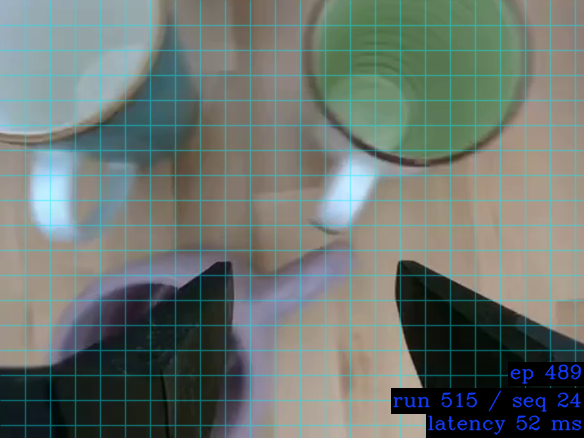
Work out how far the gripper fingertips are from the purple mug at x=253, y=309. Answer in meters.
0.057 metres.
